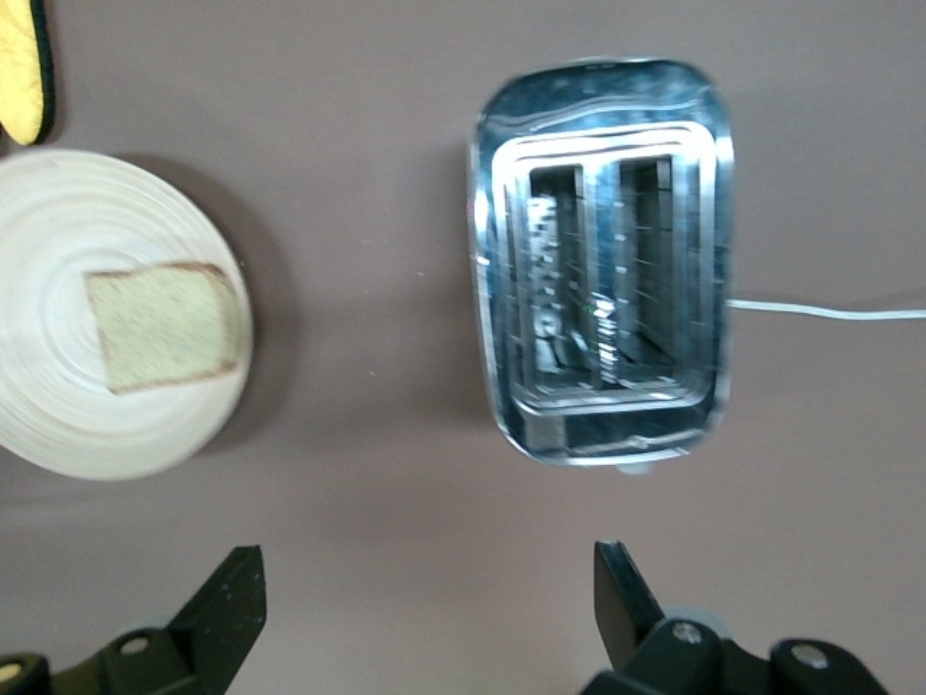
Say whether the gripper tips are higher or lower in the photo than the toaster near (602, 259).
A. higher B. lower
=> B
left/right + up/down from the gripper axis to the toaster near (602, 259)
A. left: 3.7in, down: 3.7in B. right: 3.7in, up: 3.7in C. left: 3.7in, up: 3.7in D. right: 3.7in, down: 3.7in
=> B
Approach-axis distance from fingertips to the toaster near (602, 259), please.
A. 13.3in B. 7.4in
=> B
